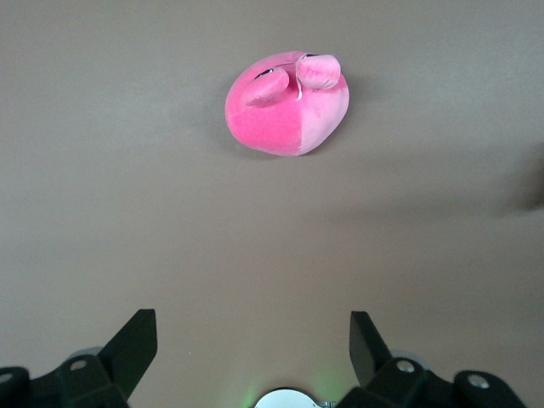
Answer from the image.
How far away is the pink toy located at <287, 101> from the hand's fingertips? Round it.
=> 32 centimeters
